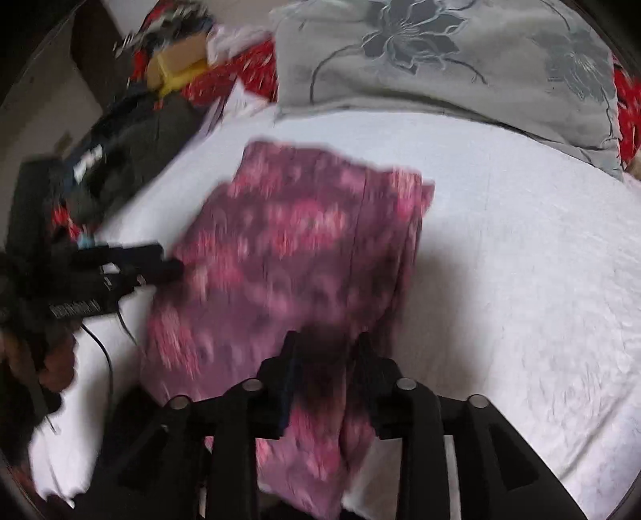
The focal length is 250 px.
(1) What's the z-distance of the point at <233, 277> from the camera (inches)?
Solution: About 6.8 in.
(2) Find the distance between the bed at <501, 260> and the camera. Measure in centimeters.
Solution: The depth is 16.1 cm.
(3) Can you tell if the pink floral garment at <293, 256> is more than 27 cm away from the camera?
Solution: No.
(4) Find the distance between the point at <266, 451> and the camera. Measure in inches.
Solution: The depth is 5.0 in.
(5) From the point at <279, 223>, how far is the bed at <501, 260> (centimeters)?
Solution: They're about 18.1 cm apart.
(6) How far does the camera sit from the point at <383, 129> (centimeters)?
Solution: Its depth is about 30.0 cm.
